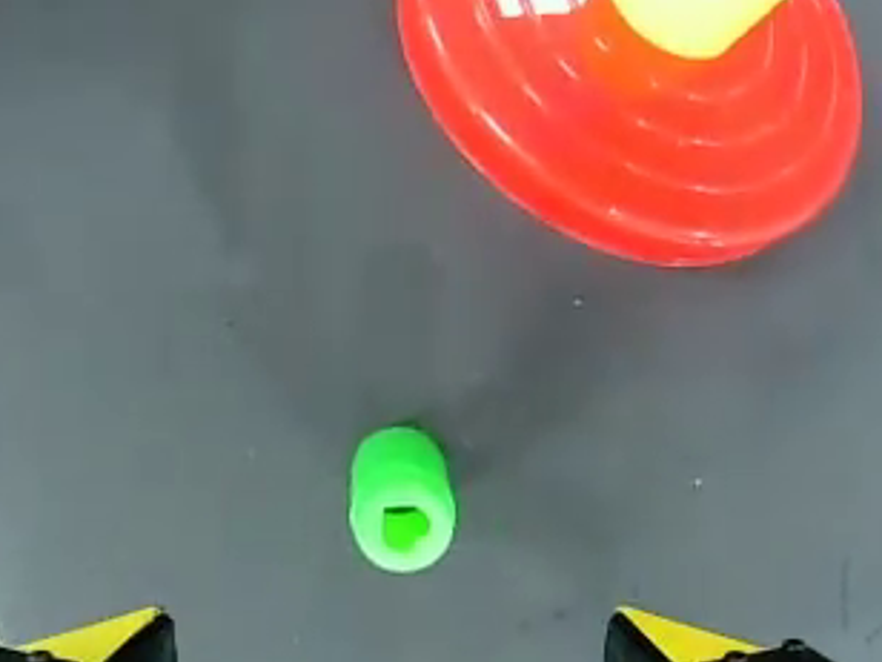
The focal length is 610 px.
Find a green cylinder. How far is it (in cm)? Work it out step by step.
Location: (399, 497)
Edges: (350, 498), (453, 498)
Size in pixels = 453 - 350 = 103 px
Physical size: about 2.2 cm
Depth = focal length * physical size / size in pixels = 610 * 2.2 / 103 = 13.0 cm
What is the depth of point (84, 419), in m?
0.179
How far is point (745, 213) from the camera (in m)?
0.155
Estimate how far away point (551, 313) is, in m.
0.178
